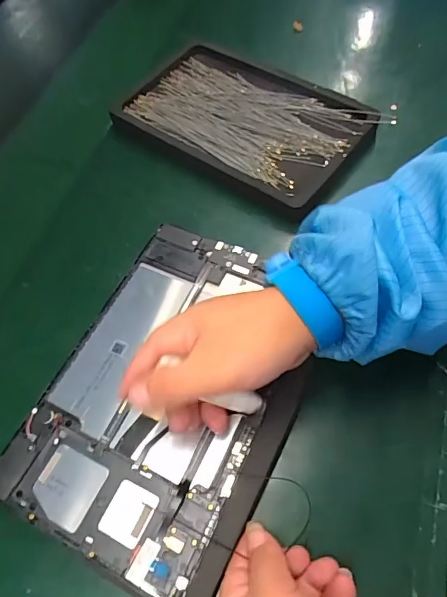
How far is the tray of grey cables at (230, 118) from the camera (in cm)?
47.0
